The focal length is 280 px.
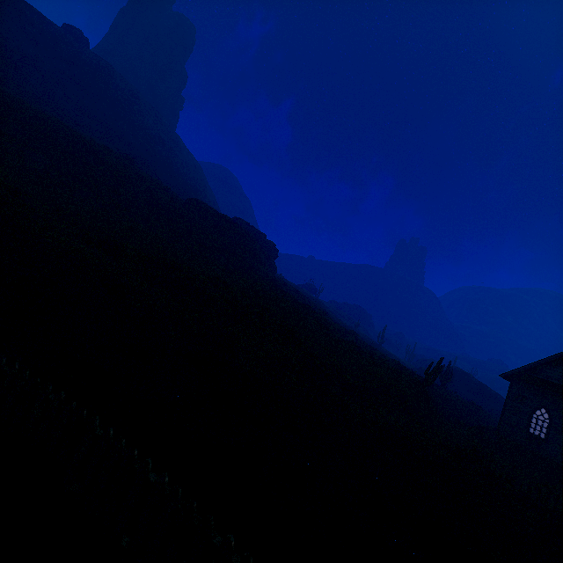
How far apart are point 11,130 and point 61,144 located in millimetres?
3555

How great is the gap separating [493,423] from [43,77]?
218 feet

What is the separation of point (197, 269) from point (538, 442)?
26.0 metres

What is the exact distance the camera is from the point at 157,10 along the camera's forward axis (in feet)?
193

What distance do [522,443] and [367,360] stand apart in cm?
1128

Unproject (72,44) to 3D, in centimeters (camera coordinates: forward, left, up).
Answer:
(4003, 2971, 3371)

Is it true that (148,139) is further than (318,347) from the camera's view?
Yes

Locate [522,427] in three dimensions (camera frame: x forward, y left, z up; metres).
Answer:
(19.36, -16.55, -10.07)

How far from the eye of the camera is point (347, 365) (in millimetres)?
18375

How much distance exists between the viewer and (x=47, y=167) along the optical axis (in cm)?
2038

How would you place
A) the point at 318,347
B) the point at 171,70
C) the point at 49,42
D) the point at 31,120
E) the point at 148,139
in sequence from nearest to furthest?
the point at 318,347
the point at 31,120
the point at 49,42
the point at 148,139
the point at 171,70

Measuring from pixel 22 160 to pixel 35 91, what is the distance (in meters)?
21.2

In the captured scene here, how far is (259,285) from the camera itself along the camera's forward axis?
2630cm

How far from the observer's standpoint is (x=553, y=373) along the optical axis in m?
19.2

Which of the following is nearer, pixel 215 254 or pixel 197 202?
pixel 215 254

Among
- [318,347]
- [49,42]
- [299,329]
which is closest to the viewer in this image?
[318,347]

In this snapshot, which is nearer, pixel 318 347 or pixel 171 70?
pixel 318 347

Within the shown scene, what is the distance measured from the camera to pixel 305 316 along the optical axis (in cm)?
2495

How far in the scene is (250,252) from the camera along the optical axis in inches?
1487

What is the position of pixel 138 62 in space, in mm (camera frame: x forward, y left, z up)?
(56969, 28929, 44240)

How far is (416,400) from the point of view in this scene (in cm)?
1819

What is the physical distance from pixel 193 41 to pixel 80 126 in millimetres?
46579

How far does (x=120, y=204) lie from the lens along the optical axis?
24188mm
